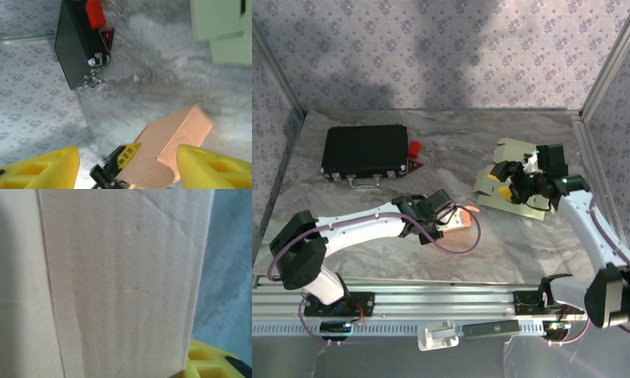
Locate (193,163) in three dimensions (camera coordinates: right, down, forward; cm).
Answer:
(3.2, 3.2, 7.2)

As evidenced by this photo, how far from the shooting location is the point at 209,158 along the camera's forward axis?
7.2 centimetres

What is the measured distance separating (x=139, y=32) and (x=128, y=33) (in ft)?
0.113

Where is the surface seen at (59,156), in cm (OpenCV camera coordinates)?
(-3.3, 3.1, 7.6)

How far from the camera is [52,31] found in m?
0.805

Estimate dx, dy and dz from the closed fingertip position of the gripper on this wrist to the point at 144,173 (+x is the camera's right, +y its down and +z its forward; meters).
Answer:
(0.020, 0.056, 0.084)

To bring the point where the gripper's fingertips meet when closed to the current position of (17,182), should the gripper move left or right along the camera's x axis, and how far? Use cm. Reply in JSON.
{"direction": "left", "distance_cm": 4.3}

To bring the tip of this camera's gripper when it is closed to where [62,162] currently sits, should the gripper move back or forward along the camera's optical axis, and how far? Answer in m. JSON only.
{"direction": "back", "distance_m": 0.021}

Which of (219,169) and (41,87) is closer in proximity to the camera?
(219,169)

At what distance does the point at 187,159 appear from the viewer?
7.9 cm

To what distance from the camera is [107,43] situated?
0.406 meters

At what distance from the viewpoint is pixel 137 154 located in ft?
0.811

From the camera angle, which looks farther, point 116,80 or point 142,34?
point 116,80

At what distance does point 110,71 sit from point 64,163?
1.302ft

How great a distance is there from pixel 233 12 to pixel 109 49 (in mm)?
300

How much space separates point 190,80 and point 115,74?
234 mm

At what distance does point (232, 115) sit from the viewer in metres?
0.216

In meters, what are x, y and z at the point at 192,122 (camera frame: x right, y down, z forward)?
(0.092, 0.038, 0.214)

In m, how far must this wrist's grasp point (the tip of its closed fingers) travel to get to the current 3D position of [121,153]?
0.181

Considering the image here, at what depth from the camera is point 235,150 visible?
229 millimetres

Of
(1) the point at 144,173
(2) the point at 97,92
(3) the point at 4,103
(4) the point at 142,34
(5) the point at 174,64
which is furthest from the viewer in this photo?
(3) the point at 4,103

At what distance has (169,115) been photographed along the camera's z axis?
27.9cm

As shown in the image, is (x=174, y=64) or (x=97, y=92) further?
(x=97, y=92)

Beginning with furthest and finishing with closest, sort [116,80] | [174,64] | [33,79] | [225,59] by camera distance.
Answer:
[33,79]
[116,80]
[174,64]
[225,59]

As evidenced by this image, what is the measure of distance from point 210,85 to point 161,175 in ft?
0.479

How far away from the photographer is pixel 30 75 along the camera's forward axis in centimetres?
74.9

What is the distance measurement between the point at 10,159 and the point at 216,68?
81.9 centimetres
